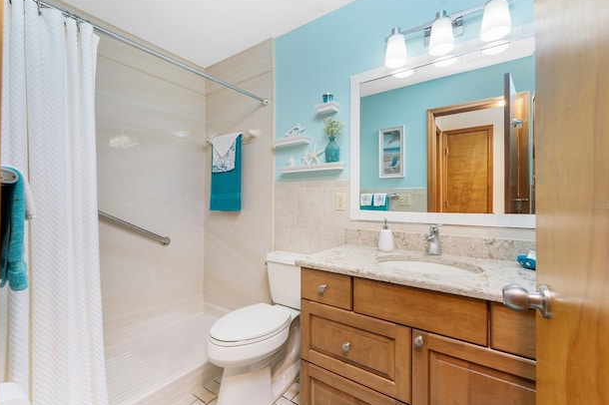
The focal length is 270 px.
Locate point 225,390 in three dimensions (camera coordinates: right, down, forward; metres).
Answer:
(-0.40, 0.94, 1.32)

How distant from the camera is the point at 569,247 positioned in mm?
429

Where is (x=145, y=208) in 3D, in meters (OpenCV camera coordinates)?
(-1.23, 0.05, 2.06)

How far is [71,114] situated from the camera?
1196mm

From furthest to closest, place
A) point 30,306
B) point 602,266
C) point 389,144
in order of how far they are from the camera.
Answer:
point 389,144 → point 30,306 → point 602,266

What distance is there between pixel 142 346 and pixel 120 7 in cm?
224

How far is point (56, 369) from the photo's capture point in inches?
42.8

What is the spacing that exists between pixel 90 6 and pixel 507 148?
250cm

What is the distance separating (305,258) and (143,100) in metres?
1.82

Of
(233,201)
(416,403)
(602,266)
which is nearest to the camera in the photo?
(602,266)

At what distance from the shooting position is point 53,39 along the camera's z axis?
45.6 inches

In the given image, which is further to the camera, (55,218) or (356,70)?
(356,70)

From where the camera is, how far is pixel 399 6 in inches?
57.1

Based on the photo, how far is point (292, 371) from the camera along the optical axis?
160 centimetres

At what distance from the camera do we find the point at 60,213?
112 cm

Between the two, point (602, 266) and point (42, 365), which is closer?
point (602, 266)

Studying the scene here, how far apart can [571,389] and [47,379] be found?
1.65 m

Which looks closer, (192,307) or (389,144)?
(389,144)

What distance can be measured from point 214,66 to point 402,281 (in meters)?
2.35

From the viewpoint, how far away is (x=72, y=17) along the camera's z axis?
1.21 meters

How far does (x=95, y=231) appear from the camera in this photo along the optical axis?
1.21 m

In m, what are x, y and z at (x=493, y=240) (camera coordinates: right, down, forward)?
(0.85, 0.17, 1.18)

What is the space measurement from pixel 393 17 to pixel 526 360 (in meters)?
1.64
